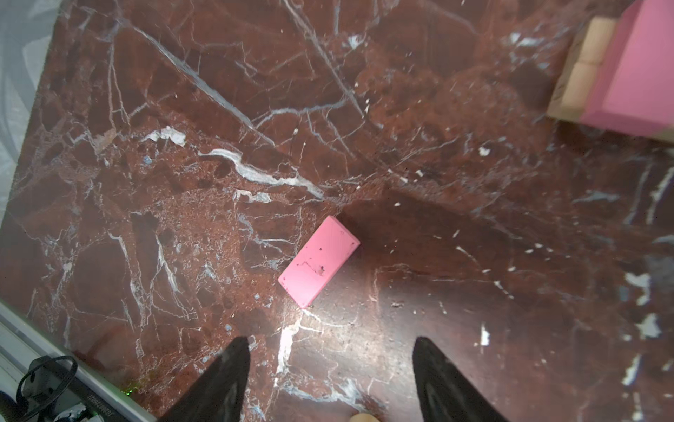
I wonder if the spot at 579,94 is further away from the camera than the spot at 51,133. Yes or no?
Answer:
No.
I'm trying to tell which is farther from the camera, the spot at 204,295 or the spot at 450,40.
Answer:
The spot at 204,295.
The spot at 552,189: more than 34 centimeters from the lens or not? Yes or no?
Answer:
No.
